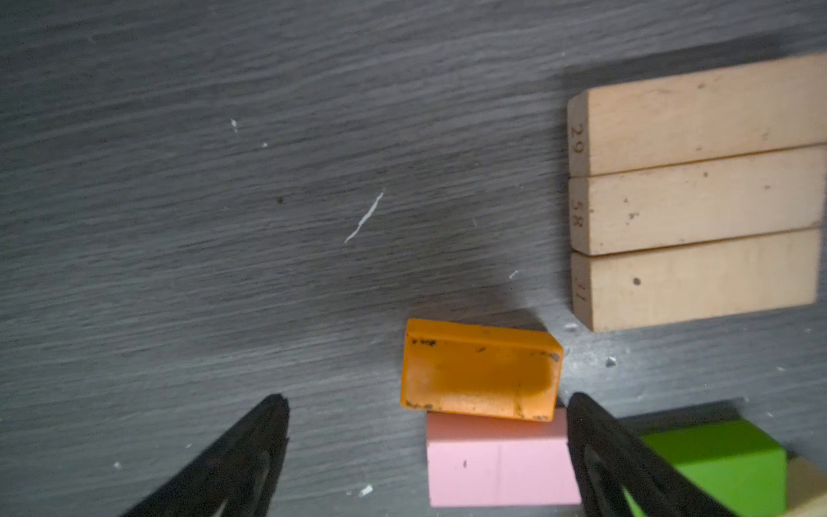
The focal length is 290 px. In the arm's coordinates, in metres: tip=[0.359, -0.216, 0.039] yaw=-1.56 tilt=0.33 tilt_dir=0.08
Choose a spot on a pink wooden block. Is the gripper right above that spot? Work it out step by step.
Pink wooden block: pixel (496, 465)
Going straight down, the gripper lands at: (421, 390)
Offset right in the image ≈ 0.029 m
Offset up in the image ≈ -0.030 m
Image right, in the arm's axes = (cos(yaw), sin(yaw)) = (cos(-1.56), sin(-1.56)) = (0.011, -1.000)
Image up, in the arm's axes = (-sin(yaw), cos(yaw)) = (1.000, 0.011)
Move = offset right × image right + offset up × image up = 0.029 × (0.011, -1.000) + (-0.030) × (1.000, 0.011) = (-0.030, -0.029) m
New position = tip + move = (0.359, -0.216) + (-0.030, -0.029) = (0.329, -0.245) m
Length of the move = √((-0.030)² + (-0.029)²) = 0.042 m
Lined up (within 0.02 m)? 0.042 ≥ 0.02, so no
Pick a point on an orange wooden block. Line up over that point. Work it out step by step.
Orange wooden block: pixel (481, 369)
Going straight down, the gripper lands at: (421, 390)
Offset right in the image ≈ 0.021 m
Offset up in the image ≈ 0.008 m
Image right, in the arm's axes = (cos(yaw), sin(yaw)) = (cos(-1.56), sin(-1.56)) = (0.011, -1.000)
Image up, in the arm's axes = (-sin(yaw), cos(yaw)) = (1.000, 0.011)
Move = offset right × image right + offset up × image up = 0.021 × (0.011, -1.000) + 0.008 × (1.000, 0.011) = (0.008, -0.021) m
New position = tip + move = (0.359, -0.216) + (0.008, -0.021) = (0.367, -0.237) m
Length of the move = √(0.008² + (-0.021)²) = 0.022 m
Lined up to begin with (within 0.02 m)? 0.022 ≥ 0.02, so no
